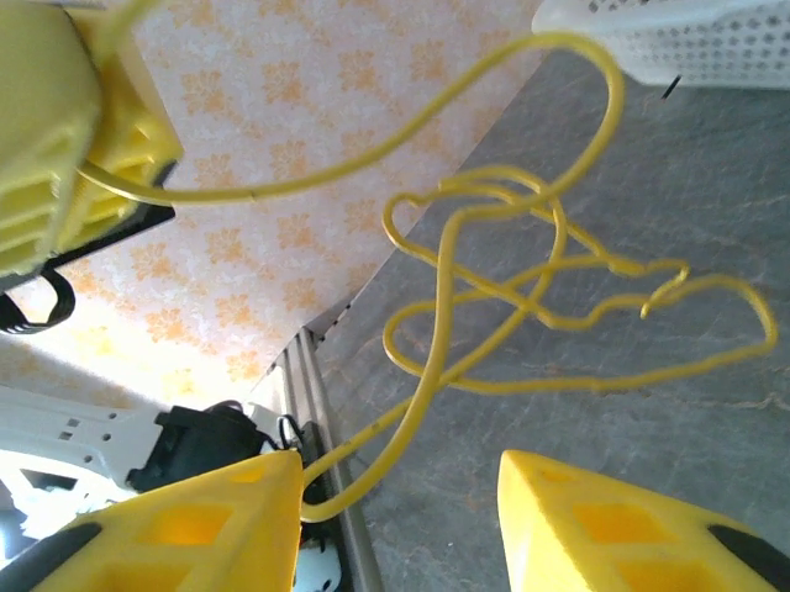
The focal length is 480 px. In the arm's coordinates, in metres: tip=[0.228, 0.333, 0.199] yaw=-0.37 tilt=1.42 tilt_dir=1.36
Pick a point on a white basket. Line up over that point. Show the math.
White basket: at (706, 42)
Spot straight below the gripper: below the image
Gap right in the image ≈ 0.143 m
Gap up in the image ≈ 0.265 m
Image right, in the arm's axes = (cos(yaw), sin(yaw)) = (cos(-0.37), sin(-0.37)) = (0.932, -0.362)
Image up, in the arm's axes = (-sin(yaw), cos(yaw)) = (0.362, 0.932)
Move = gap right × image right + gap up × image up = 0.143 × (0.932, -0.362) + 0.265 × (0.362, 0.932) = (0.229, 0.195) m
Target = tip + move = (0.228, 0.333) + (0.229, 0.195) = (0.457, 0.528) m
Length of the move = √(0.229² + 0.195²) = 0.301 m
Lined up before moving (within 0.02 m)? 0.301 ≥ 0.02, so no
